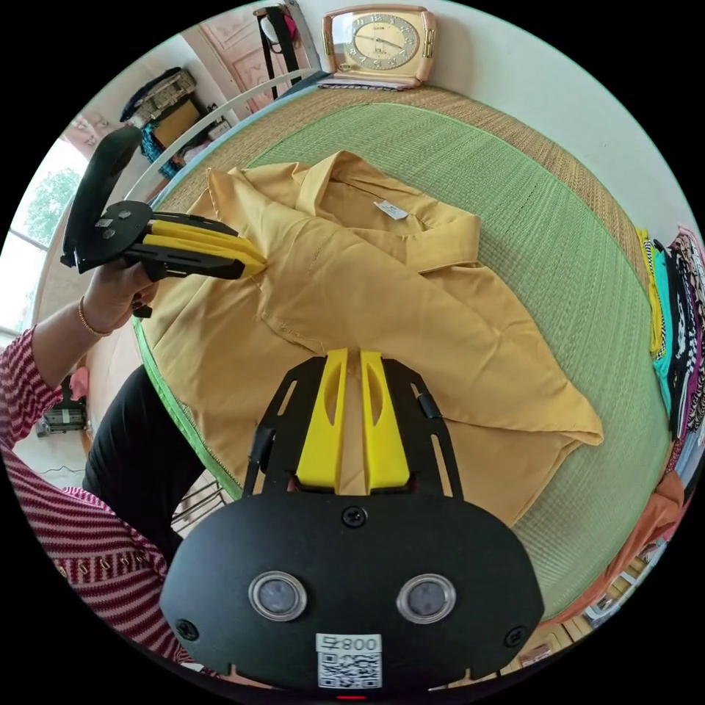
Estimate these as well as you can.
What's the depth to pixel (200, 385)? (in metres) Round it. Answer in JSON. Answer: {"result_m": 0.20}
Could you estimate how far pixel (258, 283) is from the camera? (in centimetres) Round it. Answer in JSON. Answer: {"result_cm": 23}
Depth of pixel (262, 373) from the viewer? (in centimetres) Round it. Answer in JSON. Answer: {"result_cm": 21}
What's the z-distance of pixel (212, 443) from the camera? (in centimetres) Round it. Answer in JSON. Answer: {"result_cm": 19}
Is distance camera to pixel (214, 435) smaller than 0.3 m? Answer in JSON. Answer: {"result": true}
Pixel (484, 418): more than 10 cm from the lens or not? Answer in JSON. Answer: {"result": true}
